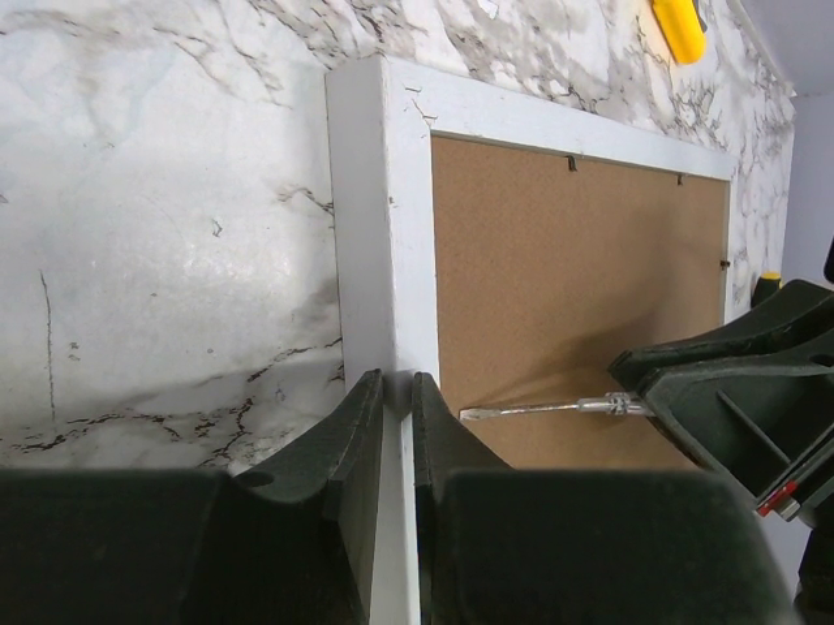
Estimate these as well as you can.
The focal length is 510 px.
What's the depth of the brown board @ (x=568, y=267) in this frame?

21.7 centimeters

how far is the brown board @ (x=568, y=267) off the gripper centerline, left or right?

Right 6.9 centimeters

